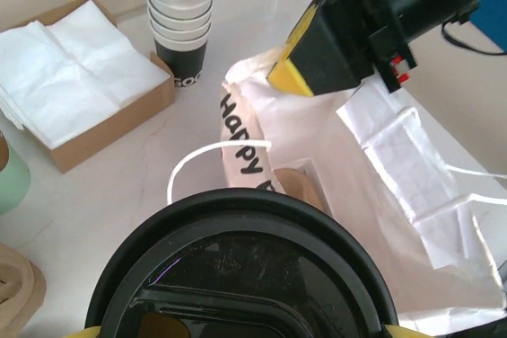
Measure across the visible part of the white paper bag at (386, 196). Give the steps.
True size ≈ 24.2 cm
Opposite edges: (230, 70), (500, 288)
Size in the image = sqrt((500 - 230)^2 + (288 - 70)^2) = 347 px
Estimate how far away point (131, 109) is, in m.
0.498
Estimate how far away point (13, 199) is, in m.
0.450
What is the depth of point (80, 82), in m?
0.499
